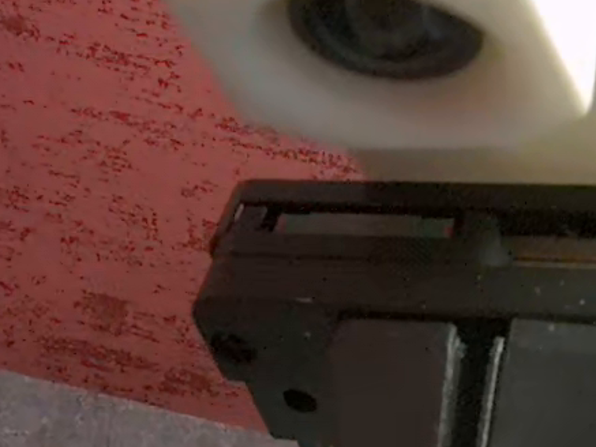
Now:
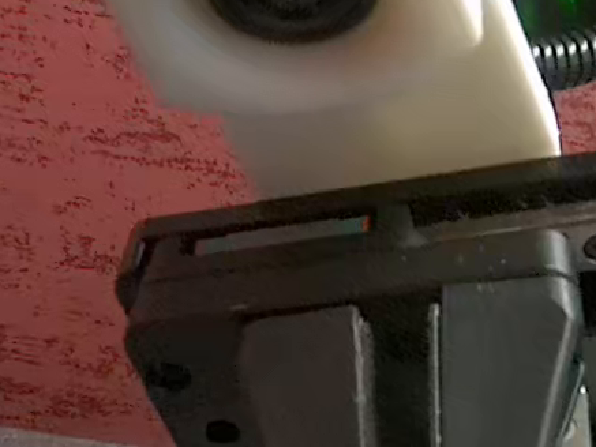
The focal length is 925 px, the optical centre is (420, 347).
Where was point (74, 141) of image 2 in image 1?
[206, 127]
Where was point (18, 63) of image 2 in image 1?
[159, 49]
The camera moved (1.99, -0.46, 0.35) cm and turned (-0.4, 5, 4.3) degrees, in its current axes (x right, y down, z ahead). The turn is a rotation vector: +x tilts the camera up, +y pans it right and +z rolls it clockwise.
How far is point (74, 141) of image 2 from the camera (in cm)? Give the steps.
Same point in image 1: (206, 127)
Lens distortion: small, but non-square pixels can throw off triangulation
Depth by eye ≈ 65.4 cm
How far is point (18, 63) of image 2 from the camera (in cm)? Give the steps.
Same point in image 1: (159, 49)
Lens distortion: small, but non-square pixels can throw off triangulation
Depth by eye ≈ 63.5 cm
